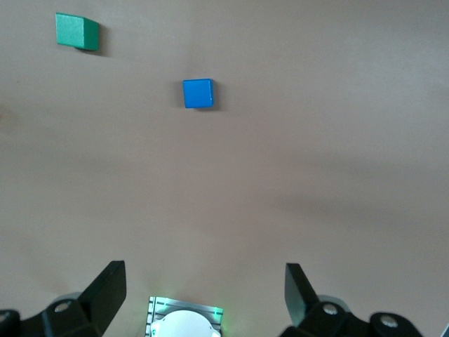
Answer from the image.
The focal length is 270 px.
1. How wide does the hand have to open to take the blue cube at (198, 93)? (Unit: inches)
2.2 inches
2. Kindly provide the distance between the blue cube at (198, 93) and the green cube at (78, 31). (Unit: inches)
8.9 inches
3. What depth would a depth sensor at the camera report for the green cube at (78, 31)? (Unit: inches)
18.1 inches
